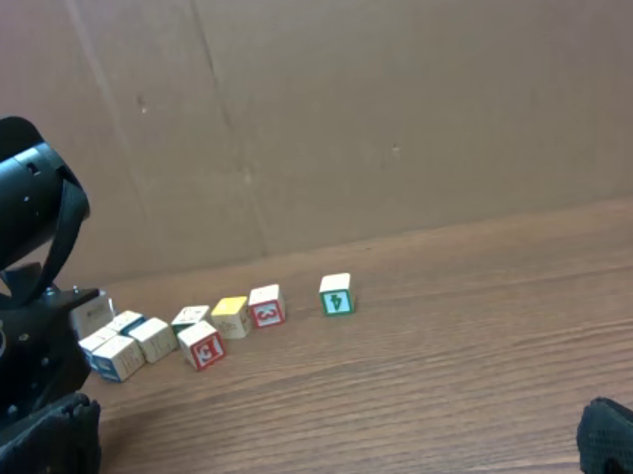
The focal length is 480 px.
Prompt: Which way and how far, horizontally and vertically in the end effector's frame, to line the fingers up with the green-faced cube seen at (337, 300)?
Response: 0.017 meters left, 0.175 meters down.

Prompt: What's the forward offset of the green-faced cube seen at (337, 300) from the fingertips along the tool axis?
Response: 0.338 meters.

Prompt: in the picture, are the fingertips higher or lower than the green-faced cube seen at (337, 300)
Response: Lower.

